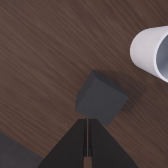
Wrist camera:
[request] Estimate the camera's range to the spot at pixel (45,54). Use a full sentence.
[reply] The z-distance from the camera to the spot at pixel (45,54) is 9.5 in.
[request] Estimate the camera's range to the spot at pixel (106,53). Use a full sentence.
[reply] The z-distance from the camera to the spot at pixel (106,53) is 9.5 in.
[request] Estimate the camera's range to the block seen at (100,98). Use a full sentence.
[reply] The z-distance from the camera to the block seen at (100,98) is 8.1 in.
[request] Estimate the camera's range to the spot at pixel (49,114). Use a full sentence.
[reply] The z-distance from the camera to the spot at pixel (49,114) is 10.9 in.
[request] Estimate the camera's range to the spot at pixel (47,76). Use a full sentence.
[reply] The z-distance from the camera to the spot at pixel (47,76) is 10.0 in.
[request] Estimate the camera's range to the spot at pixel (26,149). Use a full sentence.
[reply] The z-distance from the camera to the spot at pixel (26,149) is 21.2 in.
